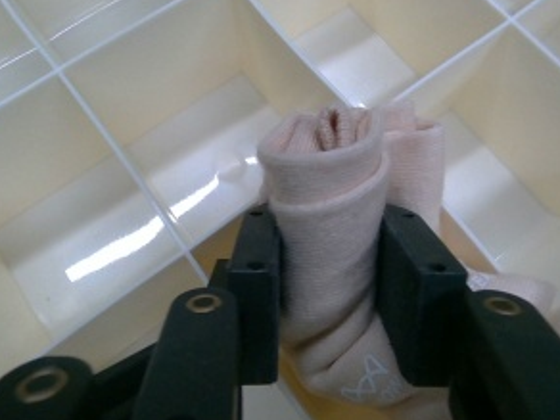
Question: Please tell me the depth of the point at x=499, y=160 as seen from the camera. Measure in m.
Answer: It's roughly 0.16 meters from the lens.

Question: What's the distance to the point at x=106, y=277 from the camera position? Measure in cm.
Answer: Looks like 15 centimeters.

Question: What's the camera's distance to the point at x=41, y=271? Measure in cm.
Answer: Roughly 15 centimeters.

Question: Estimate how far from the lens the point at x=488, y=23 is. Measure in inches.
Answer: Close to 5 inches.

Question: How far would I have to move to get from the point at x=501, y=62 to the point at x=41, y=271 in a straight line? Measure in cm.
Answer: I'd say 17 centimeters.

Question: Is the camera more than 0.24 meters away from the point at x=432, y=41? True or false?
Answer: false

